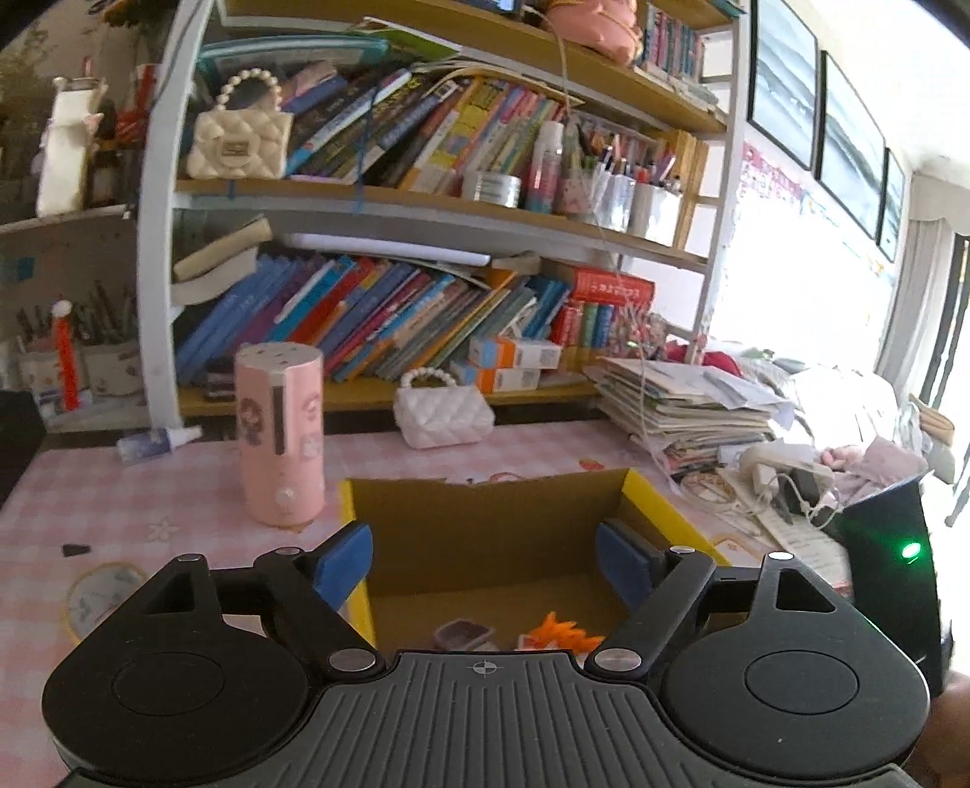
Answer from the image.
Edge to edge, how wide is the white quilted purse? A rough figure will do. ~13 cm.
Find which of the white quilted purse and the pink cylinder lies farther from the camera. The white quilted purse.
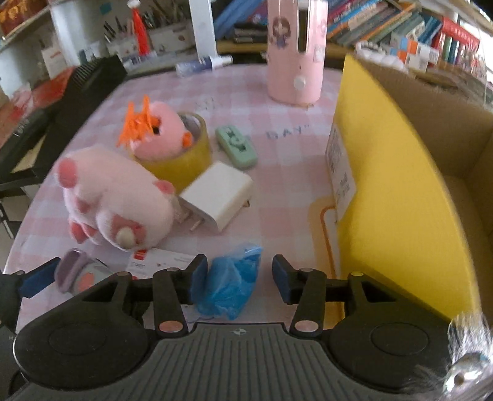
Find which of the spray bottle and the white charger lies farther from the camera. The spray bottle.
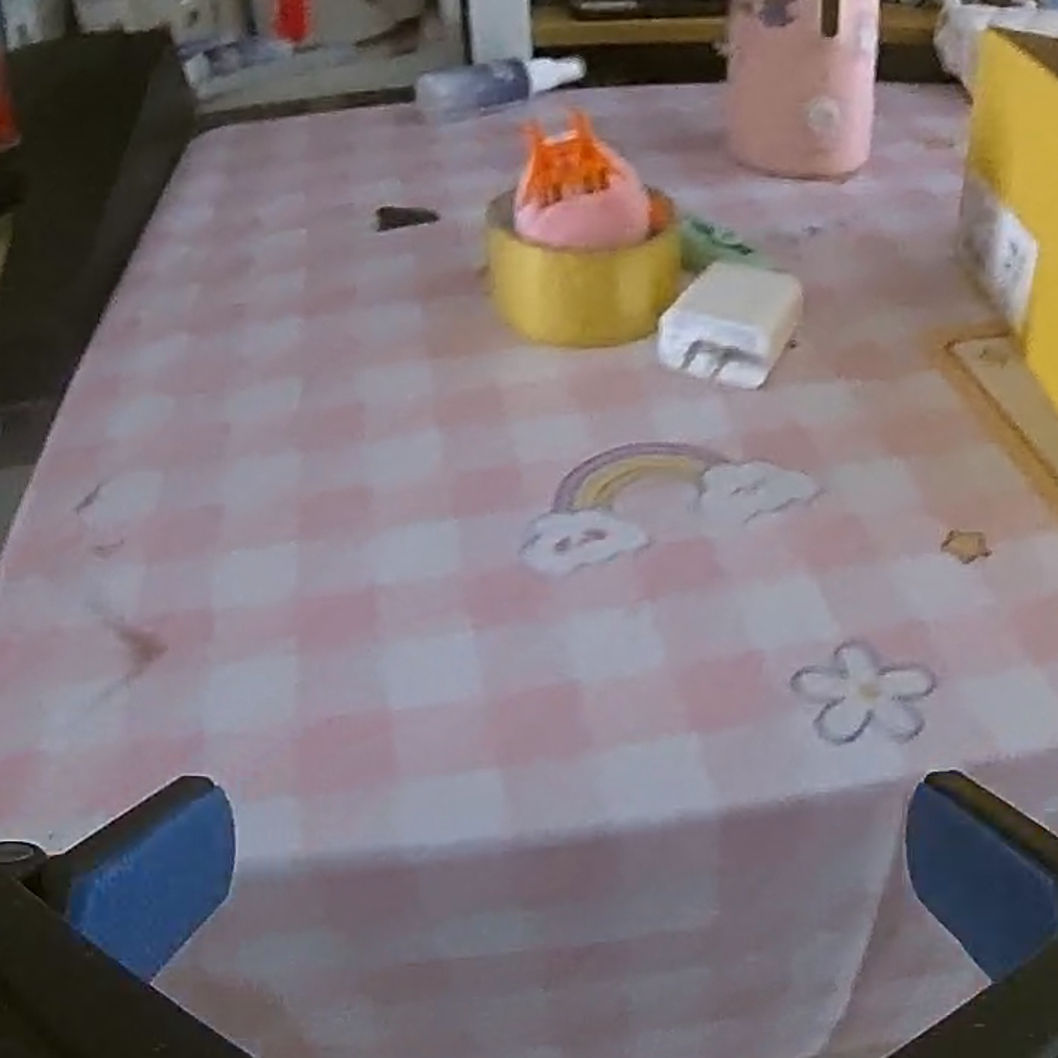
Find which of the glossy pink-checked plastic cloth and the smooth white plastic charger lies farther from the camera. The smooth white plastic charger.
